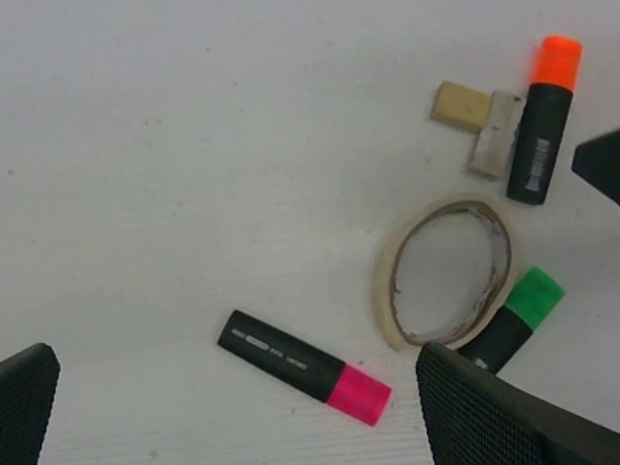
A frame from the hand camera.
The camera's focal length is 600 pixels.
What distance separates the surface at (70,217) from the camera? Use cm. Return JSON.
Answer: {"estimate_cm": 35.5}
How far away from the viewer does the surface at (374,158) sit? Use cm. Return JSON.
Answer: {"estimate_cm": 38.7}
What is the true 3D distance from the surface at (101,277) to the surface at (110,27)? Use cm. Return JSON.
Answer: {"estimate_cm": 15.7}
